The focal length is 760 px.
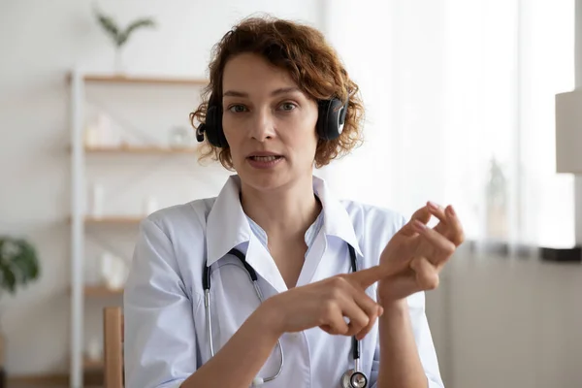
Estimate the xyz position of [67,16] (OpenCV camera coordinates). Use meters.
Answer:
(-1.40, -1.11, 4.80)

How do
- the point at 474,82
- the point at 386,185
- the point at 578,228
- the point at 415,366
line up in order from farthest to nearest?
the point at 386,185 → the point at 474,82 → the point at 578,228 → the point at 415,366

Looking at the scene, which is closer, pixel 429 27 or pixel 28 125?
pixel 429 27

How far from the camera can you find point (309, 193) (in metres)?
1.66

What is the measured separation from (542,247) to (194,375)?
1872 mm

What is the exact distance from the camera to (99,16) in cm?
470

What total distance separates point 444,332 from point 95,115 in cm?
260

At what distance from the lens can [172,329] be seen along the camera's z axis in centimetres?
141

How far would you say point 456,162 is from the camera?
136 inches

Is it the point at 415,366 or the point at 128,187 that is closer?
the point at 415,366

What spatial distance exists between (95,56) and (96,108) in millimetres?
324

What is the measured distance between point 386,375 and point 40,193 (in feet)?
12.5

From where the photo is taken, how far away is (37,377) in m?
4.72

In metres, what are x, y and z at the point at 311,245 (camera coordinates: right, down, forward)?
(0.04, 0.11, 1.59)

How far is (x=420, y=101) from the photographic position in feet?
12.3

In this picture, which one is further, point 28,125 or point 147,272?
point 28,125

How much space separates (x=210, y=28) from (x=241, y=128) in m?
3.60

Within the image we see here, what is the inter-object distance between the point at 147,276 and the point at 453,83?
2346 millimetres

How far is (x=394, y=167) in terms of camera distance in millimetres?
4184

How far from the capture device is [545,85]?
282 cm

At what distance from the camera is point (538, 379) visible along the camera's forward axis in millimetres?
2838

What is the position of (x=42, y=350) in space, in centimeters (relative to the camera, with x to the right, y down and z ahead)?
(-155, 98, 476)

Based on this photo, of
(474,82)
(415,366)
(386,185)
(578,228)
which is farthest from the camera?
(386,185)
